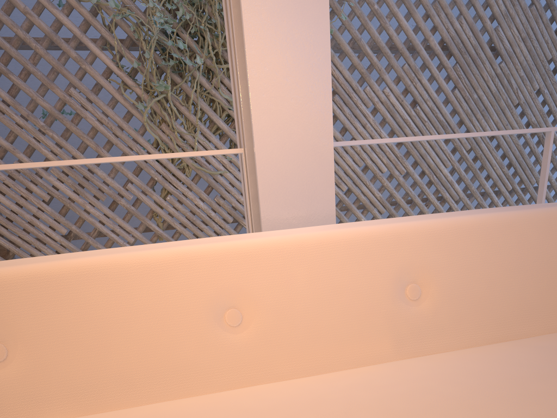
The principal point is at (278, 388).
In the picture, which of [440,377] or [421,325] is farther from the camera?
[421,325]

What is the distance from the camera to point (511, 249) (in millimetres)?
563

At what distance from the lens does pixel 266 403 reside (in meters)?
0.43

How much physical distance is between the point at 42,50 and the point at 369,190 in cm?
167

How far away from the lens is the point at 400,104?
246 centimetres

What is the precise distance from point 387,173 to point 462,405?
13.1 feet

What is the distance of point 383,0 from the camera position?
88.5 inches

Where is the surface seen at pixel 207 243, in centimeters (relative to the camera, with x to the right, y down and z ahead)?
(-8, -16, 51)

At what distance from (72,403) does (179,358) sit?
12 cm

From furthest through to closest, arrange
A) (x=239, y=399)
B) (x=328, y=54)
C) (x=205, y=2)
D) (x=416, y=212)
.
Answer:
(x=416, y=212) → (x=205, y=2) → (x=328, y=54) → (x=239, y=399)

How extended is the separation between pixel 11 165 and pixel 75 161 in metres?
0.11

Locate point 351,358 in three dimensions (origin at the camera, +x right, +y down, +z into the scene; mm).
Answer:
(85, -35, 524)

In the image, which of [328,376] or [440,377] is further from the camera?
[328,376]

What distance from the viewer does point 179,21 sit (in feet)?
6.56

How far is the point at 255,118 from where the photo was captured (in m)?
0.78

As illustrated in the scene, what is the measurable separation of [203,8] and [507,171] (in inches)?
78.4

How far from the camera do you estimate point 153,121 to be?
2077mm

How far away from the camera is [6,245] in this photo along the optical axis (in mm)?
2021

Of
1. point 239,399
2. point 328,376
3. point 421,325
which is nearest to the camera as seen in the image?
point 239,399

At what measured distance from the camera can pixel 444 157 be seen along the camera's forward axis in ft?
8.66

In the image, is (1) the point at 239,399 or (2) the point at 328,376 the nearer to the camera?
(1) the point at 239,399

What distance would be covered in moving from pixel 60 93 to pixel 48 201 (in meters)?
0.44

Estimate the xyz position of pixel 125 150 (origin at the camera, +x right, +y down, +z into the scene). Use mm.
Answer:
(-705, -1098, 2061)
